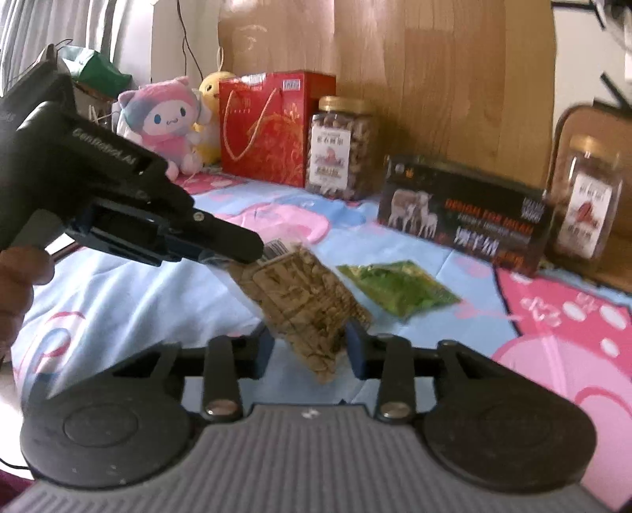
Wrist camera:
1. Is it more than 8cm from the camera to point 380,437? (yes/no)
no
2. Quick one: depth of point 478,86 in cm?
35.3
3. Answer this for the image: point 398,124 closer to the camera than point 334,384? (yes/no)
no
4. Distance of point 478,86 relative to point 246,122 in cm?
40.1
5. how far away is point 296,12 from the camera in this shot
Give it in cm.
46.4
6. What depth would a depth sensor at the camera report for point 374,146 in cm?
42.6
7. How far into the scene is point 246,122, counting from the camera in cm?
47.7
